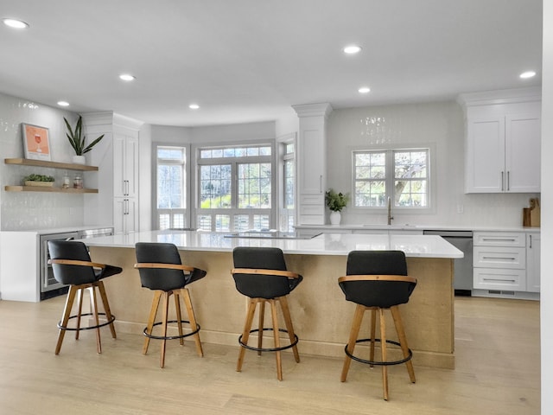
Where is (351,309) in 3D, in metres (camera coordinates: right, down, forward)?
(0.57, 0.77, 3.01)

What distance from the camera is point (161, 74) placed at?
440 centimetres

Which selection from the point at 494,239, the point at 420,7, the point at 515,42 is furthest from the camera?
the point at 494,239

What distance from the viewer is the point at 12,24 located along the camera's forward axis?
3121mm

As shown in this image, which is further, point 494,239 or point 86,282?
point 494,239

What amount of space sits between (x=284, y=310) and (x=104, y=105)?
14.7 feet

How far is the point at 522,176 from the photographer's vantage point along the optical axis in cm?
507

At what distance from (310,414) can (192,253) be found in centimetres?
169

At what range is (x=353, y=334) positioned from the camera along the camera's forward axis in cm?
257

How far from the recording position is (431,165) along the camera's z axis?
5727 mm

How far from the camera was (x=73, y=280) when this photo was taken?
312 cm

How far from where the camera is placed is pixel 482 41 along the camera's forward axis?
3529 millimetres

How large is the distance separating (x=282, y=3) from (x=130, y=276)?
2.61 m

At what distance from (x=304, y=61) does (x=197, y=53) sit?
1.07m

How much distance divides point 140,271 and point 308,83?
2.99 meters

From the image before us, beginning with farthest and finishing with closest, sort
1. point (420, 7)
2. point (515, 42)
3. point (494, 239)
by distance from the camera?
point (494, 239)
point (515, 42)
point (420, 7)

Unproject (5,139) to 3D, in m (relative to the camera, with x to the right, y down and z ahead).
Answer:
(-3.50, -0.88, 5.11)

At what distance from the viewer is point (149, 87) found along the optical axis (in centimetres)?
488

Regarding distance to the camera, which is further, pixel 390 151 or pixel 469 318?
pixel 390 151

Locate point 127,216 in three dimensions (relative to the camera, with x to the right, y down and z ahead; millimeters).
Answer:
(-2475, 151, 6562)

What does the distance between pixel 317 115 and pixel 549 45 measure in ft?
15.7

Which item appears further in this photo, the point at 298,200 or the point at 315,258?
the point at 298,200

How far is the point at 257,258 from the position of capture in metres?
2.62
